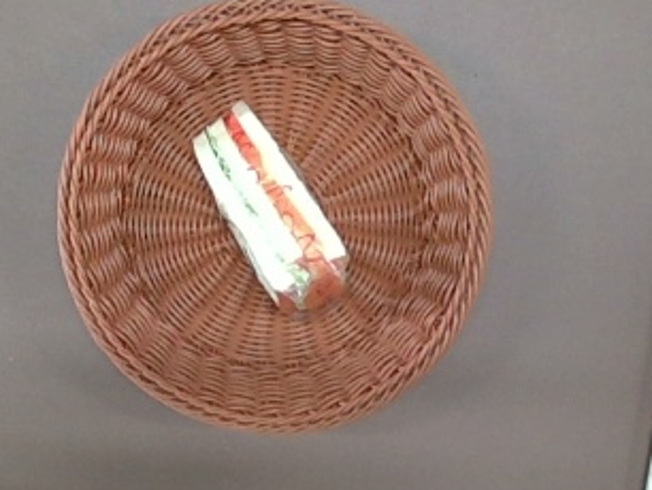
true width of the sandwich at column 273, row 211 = 2.2 inches
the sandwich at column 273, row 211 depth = 20.3 inches
